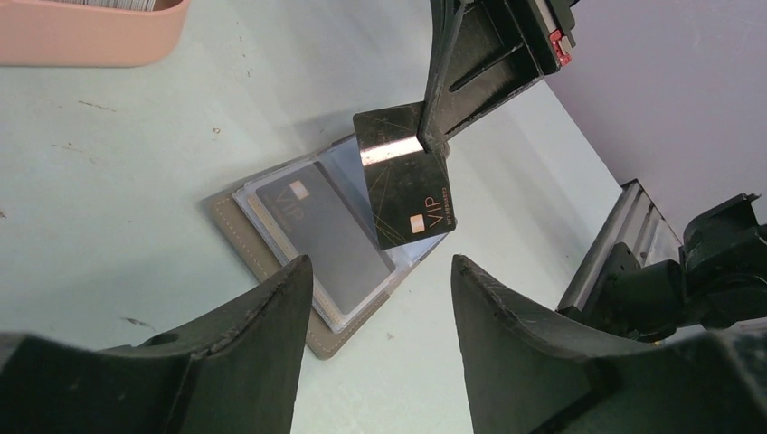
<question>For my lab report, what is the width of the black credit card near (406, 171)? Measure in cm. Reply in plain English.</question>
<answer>The width across the black credit card near (406, 171) works out to 5.1 cm.</answer>
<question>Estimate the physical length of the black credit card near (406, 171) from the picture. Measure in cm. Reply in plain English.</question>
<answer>Physically, the black credit card near (406, 171) is about 8.3 cm in length.</answer>
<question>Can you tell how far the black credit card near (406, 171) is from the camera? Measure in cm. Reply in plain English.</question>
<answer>From where the picture was taken, the black credit card near (406, 171) is about 23.7 cm away.</answer>
